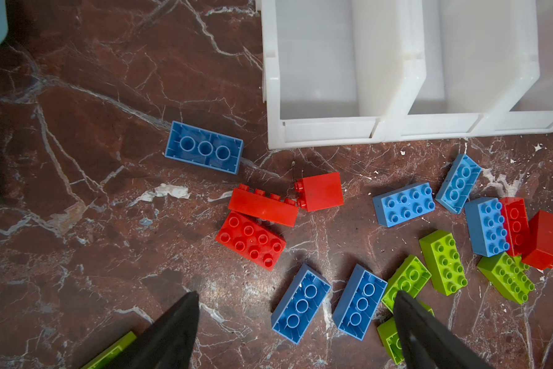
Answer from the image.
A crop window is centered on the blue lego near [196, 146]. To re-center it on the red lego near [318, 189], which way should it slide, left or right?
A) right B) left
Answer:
A
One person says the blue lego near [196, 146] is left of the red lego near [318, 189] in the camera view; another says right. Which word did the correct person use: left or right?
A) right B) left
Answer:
B
